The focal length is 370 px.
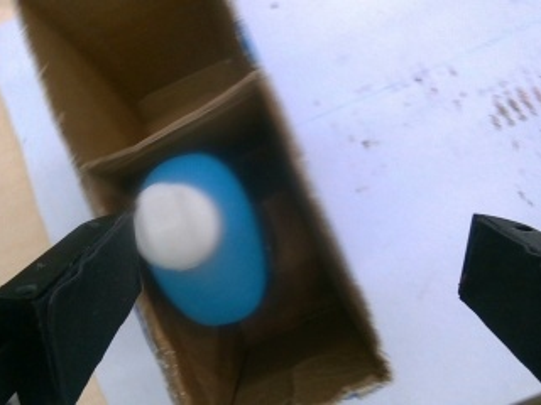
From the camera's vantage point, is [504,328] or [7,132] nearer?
[504,328]

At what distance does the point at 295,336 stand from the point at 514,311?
0.229m

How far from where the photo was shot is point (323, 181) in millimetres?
330

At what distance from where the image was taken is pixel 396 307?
32.2cm

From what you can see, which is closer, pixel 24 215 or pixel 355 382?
pixel 355 382

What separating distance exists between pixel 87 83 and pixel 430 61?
285mm

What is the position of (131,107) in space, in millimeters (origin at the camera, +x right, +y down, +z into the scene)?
(-119, -82, 310)

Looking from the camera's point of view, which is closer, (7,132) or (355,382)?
(355,382)

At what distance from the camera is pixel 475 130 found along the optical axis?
0.328 metres

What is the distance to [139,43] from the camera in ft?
0.859

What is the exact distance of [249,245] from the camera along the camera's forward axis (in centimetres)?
15.7

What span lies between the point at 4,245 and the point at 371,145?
0.369 metres

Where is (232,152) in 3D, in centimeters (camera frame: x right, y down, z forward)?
(-3.0, -3.9, 28.5)

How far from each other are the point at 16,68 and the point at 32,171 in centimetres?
10.5

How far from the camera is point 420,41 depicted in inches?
13.18

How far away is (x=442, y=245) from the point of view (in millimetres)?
324

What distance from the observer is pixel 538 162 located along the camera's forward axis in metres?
0.325

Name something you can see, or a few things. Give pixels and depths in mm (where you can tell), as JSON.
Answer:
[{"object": "bottle", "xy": [212, 253]}, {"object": "box", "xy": [115, 58], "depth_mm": 265}]
